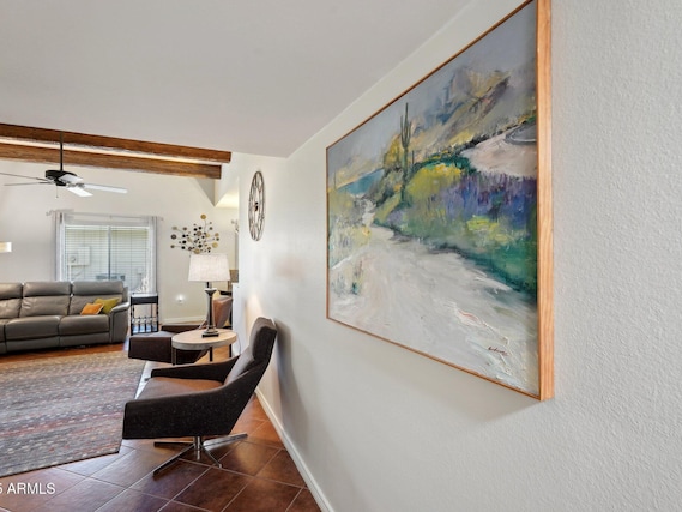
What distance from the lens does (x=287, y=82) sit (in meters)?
1.44

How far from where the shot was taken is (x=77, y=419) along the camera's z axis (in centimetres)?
306

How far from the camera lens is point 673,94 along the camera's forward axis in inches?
23.0

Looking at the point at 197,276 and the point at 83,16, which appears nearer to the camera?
the point at 83,16

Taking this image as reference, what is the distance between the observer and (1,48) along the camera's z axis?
4.03 ft

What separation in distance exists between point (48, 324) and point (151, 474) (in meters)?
4.02

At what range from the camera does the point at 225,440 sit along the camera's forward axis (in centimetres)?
268

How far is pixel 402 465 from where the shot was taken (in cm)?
131

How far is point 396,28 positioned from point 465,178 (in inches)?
21.1

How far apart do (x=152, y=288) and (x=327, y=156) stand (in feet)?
21.4

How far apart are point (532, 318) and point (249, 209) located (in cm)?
340

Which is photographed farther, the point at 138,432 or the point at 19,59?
the point at 138,432

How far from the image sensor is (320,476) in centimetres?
202

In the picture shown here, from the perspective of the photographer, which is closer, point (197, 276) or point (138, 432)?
point (138, 432)

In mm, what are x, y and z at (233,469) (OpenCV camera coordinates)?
(-696, 1383, 2350)

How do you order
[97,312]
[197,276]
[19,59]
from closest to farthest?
[19,59] → [197,276] → [97,312]

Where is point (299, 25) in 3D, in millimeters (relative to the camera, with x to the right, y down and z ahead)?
(-125, -692, 1084)

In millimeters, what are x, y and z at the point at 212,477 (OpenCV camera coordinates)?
(-796, 1382, 2264)

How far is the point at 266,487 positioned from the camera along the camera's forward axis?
7.11ft

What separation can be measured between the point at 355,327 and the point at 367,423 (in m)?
0.41

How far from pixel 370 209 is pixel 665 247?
984 mm

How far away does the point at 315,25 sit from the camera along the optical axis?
1.08 metres

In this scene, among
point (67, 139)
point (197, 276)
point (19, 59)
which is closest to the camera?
point (19, 59)
